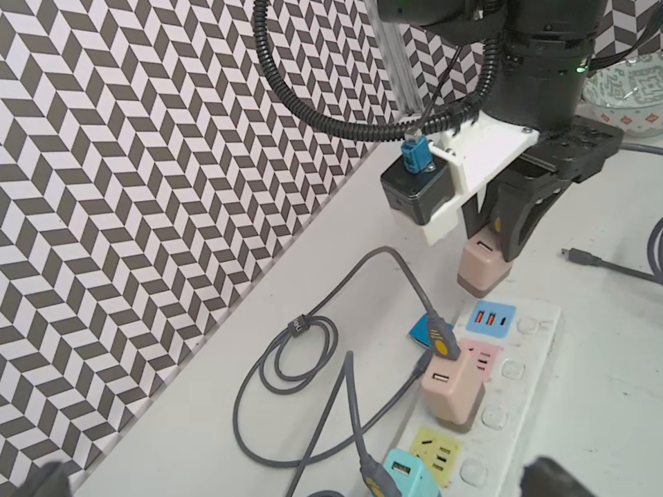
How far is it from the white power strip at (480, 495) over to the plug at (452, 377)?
Approx. 7.2 cm
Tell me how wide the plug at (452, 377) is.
Approx. 4.7 cm
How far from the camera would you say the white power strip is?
Approx. 31.6 cm
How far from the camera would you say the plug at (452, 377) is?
Approx. 33.4 cm
